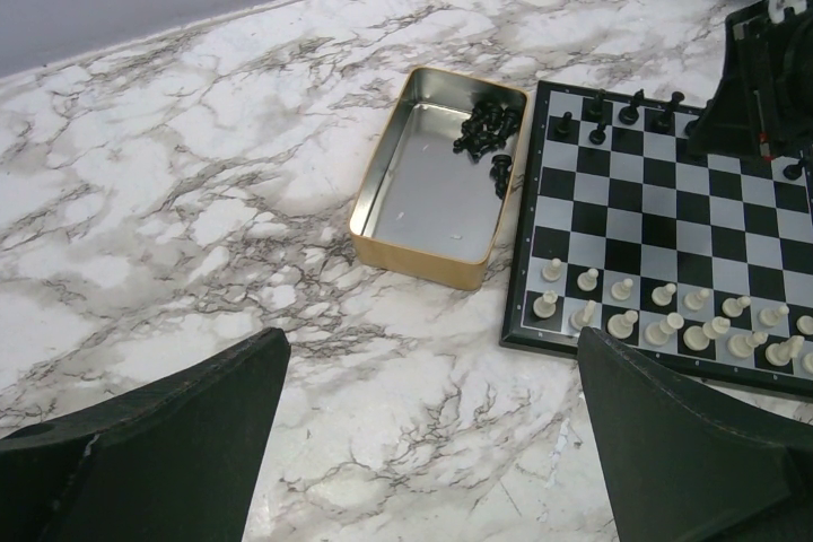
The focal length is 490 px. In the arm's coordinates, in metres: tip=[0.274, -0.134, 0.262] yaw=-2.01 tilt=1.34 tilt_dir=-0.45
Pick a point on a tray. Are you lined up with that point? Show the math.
Tray: at (425, 215)
Going straight down, the gripper lands at: (433, 449)
Error right in the picture ≈ -0.009 m
Error up in the picture ≈ 0.203 m
Picture right, in the arm's axes = (cos(yaw), sin(yaw)) = (cos(-2.01), sin(-2.01)) = (-0.425, -0.905)
Picture up, in the arm's axes = (-sin(yaw), cos(yaw)) = (0.905, -0.425)
Move = error right × picture right + error up × picture up = -0.009 × (-0.425, -0.905) + 0.203 × (0.905, -0.425) = (0.188, -0.078) m
Goal = tip + move = (0.274, -0.134) + (0.188, -0.078) = (0.462, -0.212) m
Distance to move = √(0.188² + (-0.078)²) = 0.204 m
Lined up (within 0.02 m)? 0.204 ≥ 0.02, so no
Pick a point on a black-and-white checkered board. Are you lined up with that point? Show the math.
Black-and-white checkered board: at (655, 215)
Going straight down, the gripper lands at: (433, 449)
Error right in the picture ≈ 0.200 m
Error up in the picture ≈ 0.198 m
Picture right, in the arm's axes = (cos(yaw), sin(yaw)) = (cos(-2.01), sin(-2.01)) = (-0.425, -0.905)
Picture up, in the arm's axes = (-sin(yaw), cos(yaw)) = (0.905, -0.425)
Move = error right × picture right + error up × picture up = 0.200 × (-0.425, -0.905) + 0.198 × (0.905, -0.425) = (0.094, -0.265) m
Goal = tip + move = (0.274, -0.134) + (0.094, -0.265) = (0.368, -0.399) m
Distance to move = √(0.094² + (-0.265)²) = 0.281 m
Lined up (within 0.02 m)? 0.281 ≥ 0.02, so no
